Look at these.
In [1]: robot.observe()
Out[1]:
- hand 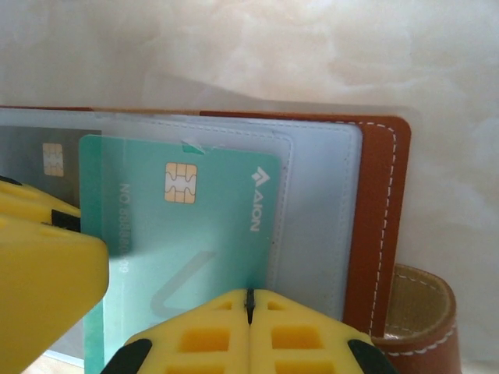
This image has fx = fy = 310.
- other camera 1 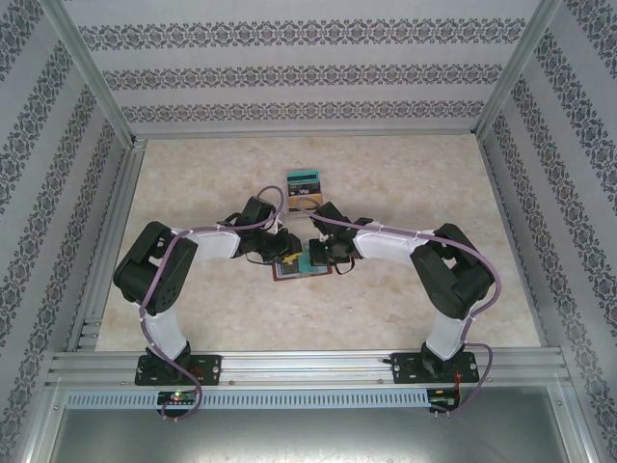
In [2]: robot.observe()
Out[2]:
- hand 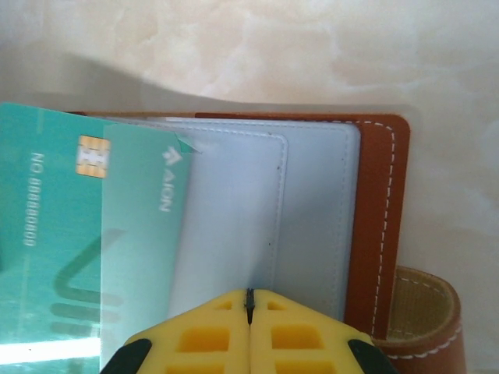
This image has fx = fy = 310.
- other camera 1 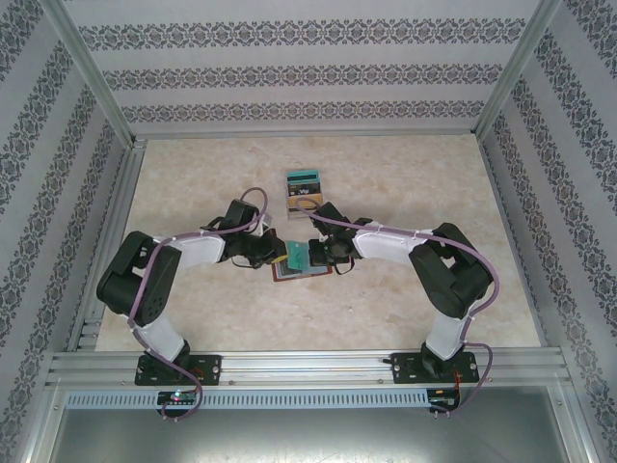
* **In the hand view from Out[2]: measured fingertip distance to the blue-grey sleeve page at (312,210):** 3.6cm
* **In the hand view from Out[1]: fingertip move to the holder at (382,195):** right: 3.4cm, up: 3.6cm and forward: 0.3cm
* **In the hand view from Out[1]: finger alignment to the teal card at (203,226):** left: 1.4cm and up: 2.4cm
